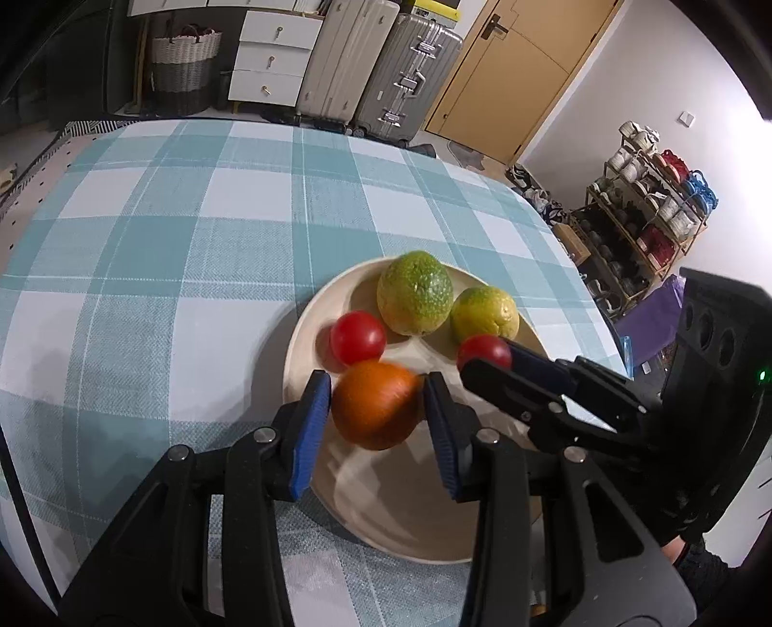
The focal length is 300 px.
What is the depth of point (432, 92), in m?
1.19
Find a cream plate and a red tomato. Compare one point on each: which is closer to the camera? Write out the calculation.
Cream plate: at (390, 497), depth: about 13.2 cm
Red tomato: at (357, 336), depth: about 15.3 cm
Depths: 13.2 < 15.3
Answer: cream plate
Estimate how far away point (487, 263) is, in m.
0.30
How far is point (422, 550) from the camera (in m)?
0.10
